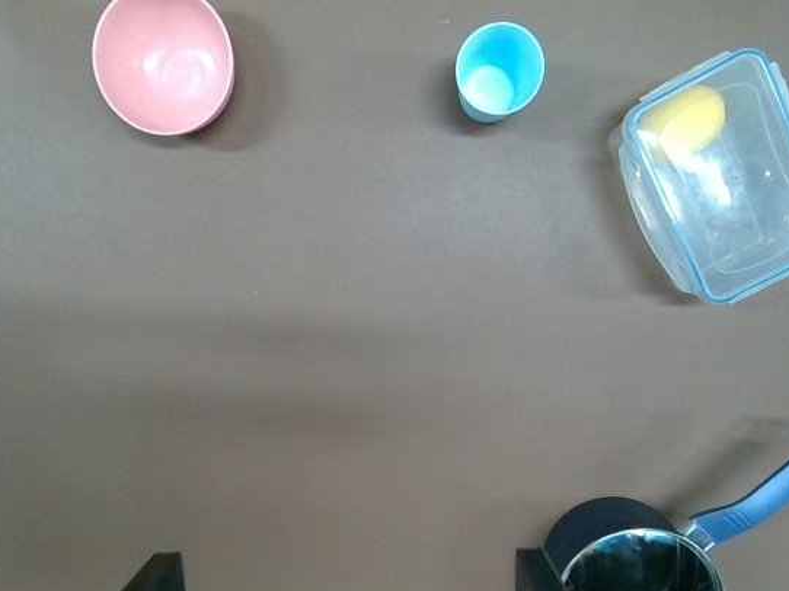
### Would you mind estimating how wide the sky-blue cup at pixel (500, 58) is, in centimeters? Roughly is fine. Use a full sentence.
A gripper closing on the sky-blue cup at pixel (500, 58) needs an opening of about 9 cm.

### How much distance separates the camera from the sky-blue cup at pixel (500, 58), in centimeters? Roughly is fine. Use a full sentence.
The camera is separated from the sky-blue cup at pixel (500, 58) by 54 cm.

